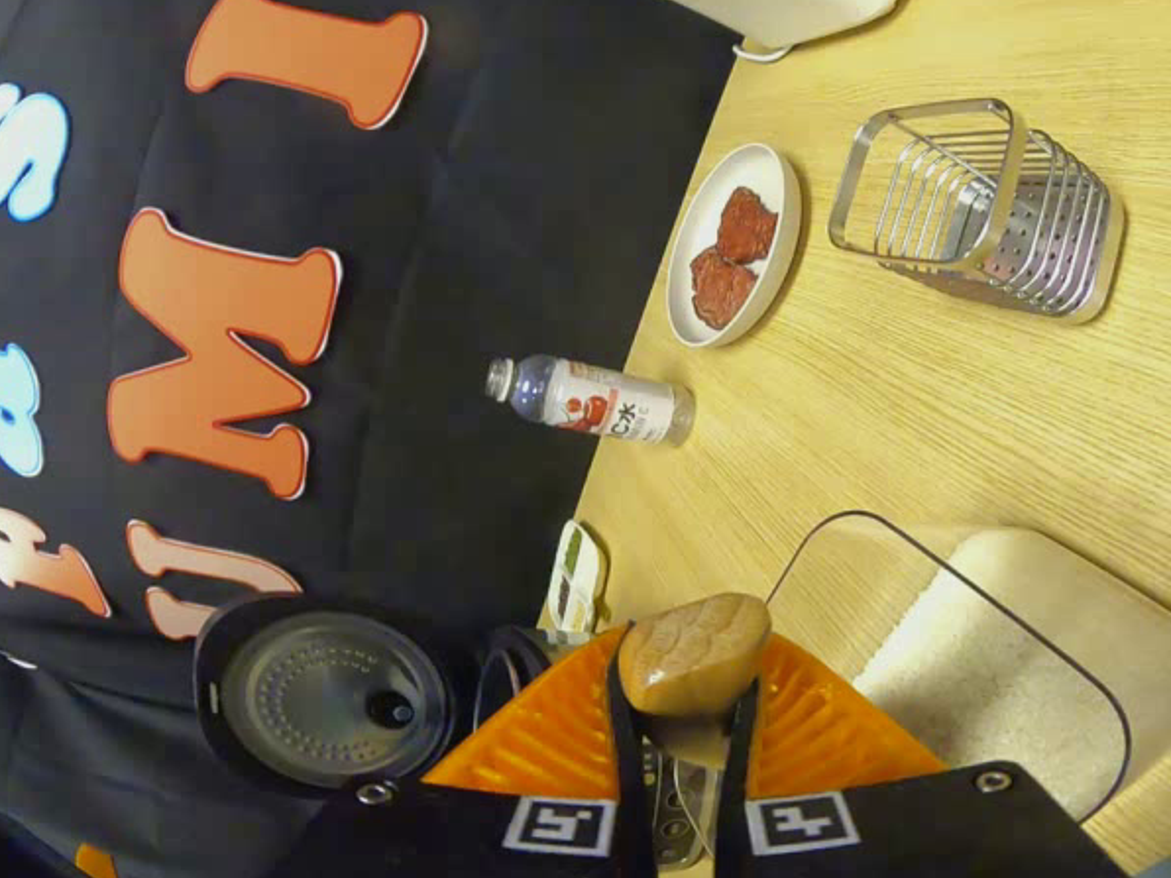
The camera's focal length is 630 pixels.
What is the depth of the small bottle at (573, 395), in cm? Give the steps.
Real span ≈ 18.0 cm
Opposite edges: (489, 376), (688, 423)
Span in the image = √((688 − 489)² + (423 − 376)²) = 204 px
Depth = focal length × real span / span in the image = 630 × 18.0 / 204 = 55.6 cm
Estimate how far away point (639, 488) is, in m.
0.646
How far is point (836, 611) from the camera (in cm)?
33.5
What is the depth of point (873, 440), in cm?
35.4
